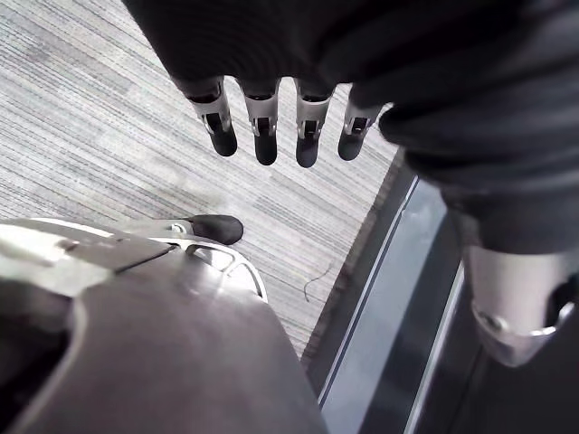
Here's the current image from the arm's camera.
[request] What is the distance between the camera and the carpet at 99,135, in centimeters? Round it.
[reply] Depth: 50 cm.
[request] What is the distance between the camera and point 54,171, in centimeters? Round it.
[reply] Depth: 48 cm.
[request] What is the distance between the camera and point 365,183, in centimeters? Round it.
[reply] Depth: 68 cm.
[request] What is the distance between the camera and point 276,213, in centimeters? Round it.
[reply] Depth: 61 cm.
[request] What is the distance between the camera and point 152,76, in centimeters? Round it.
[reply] Depth: 53 cm.
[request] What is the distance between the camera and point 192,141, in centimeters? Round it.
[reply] Depth: 55 cm.
